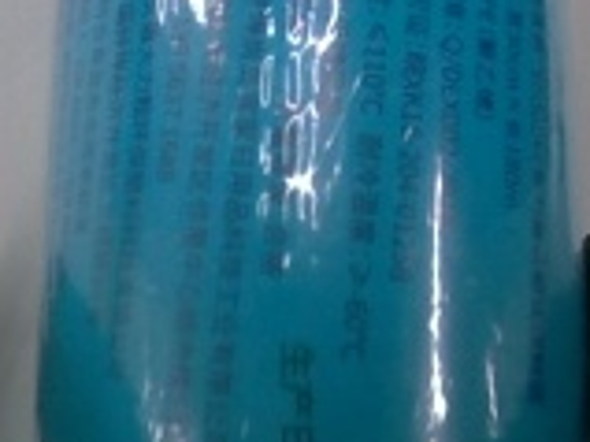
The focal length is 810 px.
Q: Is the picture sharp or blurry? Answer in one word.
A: Blurry
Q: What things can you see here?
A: A shiny blue cylindrical object with dark printed text, against a plain greyish background, with a bit of something dark at the right edge.
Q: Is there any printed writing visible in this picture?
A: Yes, there is.
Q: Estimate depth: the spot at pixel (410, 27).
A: 8.3cm.
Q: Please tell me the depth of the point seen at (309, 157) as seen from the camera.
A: 7.9cm.
